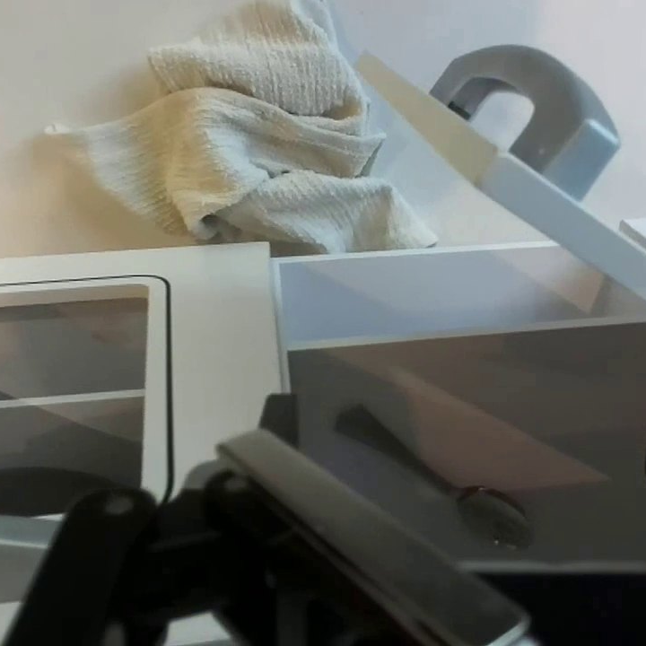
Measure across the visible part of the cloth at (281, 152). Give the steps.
Real size: about 16.4 cm
Opposite edges: (144, 218), (366, 112)
Size in pixels = sqrt((366 - 144)^2 + (218 - 112)^2) = 246 px
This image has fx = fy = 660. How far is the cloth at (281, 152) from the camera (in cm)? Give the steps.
Distance = focal length * real size / size in pixels = 660 * 16.4 / 246 = 44.0 cm
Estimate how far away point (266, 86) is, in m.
0.400
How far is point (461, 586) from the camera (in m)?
0.079
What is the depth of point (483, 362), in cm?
36.2
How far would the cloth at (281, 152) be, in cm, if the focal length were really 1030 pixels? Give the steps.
Distance = focal length * real size / size in pixels = 1030 * 16.4 / 246 = 68.7 cm
